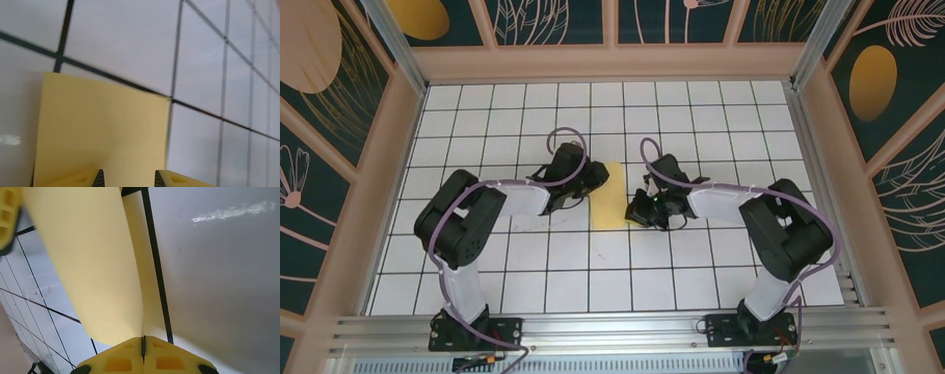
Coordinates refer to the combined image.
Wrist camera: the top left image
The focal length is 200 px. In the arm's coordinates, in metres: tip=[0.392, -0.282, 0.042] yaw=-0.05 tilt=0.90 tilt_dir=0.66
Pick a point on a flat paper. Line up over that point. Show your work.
Flat paper: pixel (102, 125)
Spot straight below the gripper: (93, 167)
Error right in the picture: about 0.006 m
Error up in the picture: about 0.024 m
Picture right, in the arm's axes = (cos(yaw), sin(yaw)) = (cos(-0.05), sin(-0.05)) = (0.999, -0.050)
Picture up, in the arm's axes = (-sin(yaw), cos(yaw)) = (0.050, 0.999)
Move = error right * picture right + error up * picture up = 0.006 * (0.999, -0.050) + 0.024 * (0.050, 0.999) = (0.007, 0.024) m
Target = tip + move = (0.392, -0.282) + (0.007, 0.024) = (0.399, -0.258) m
Length of the move = sqrt(0.007^2 + 0.024^2) = 0.025 m
Already lined up (within 0.02 m)? 0.025 >= 0.02, so no
